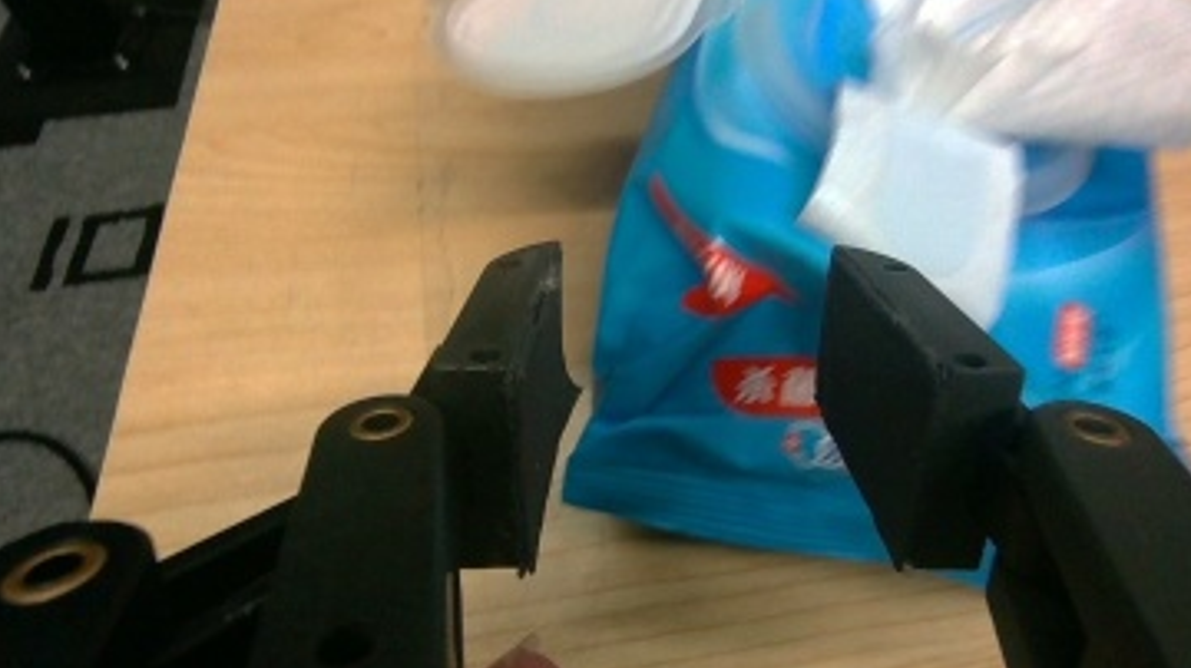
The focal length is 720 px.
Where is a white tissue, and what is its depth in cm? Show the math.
Location: (918, 193)
Endpoints: (825, 168), (1010, 240)
Size in the image = sqrt((1010 - 825)^2 + (240 - 168)^2) = 199 px
Real size ≈ 3.5 cm
Distance from the camera = focal length * real size / size in the image = 720 * 3.5 / 199 = 12.7 cm
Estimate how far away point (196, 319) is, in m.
0.198
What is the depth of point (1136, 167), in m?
0.146
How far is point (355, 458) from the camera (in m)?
0.065
